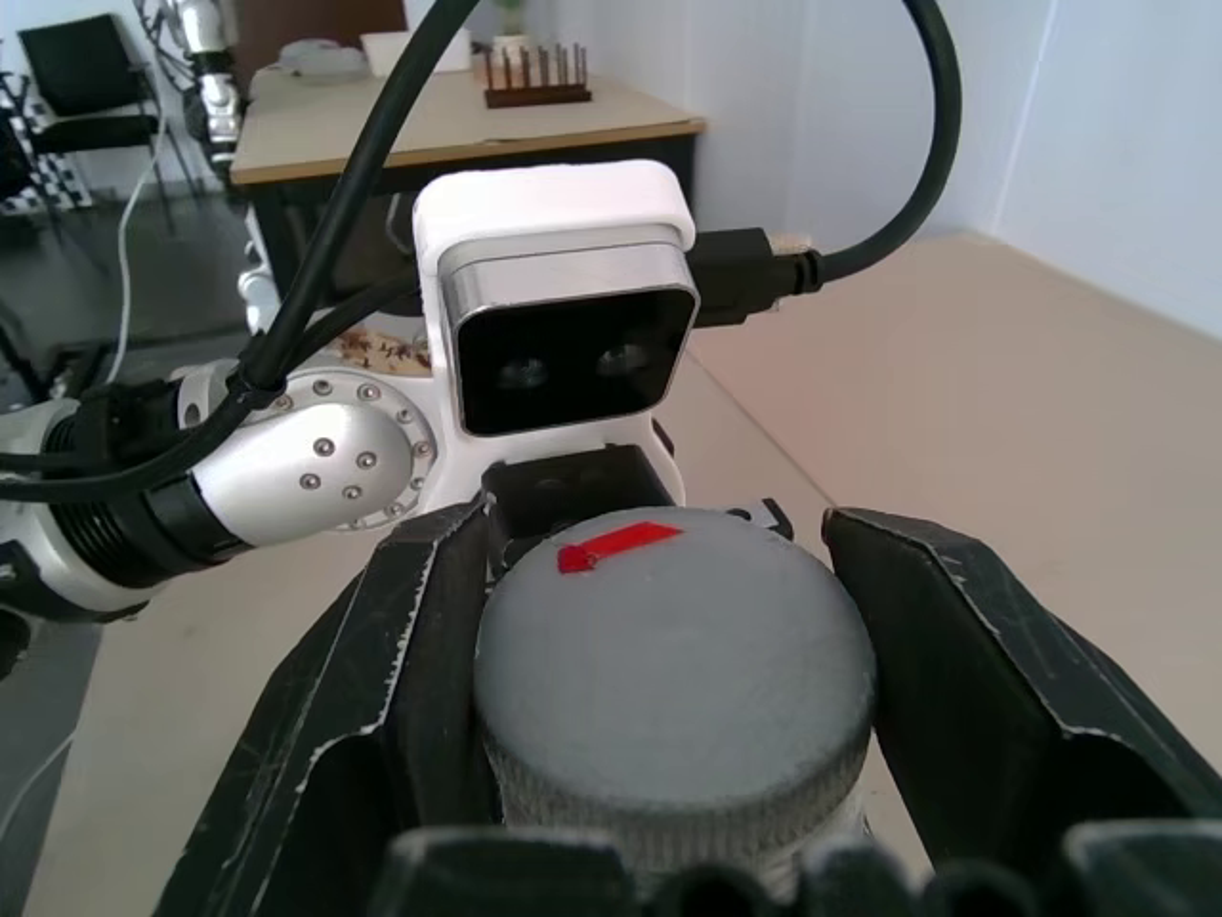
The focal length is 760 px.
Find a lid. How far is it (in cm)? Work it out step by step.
Location: (673, 671)
Edges: (475, 679), (873, 708)
Size in pixels = √((873 − 475)² + (708 − 679)²) = 399 px
Physical size ≈ 4.2 cm
Depth = focal length × physical size / size in pixels = 760 × 4.2 / 399 = 8.0 cm
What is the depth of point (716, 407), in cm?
51.8
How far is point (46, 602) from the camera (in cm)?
21.8
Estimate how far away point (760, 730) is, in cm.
7.3
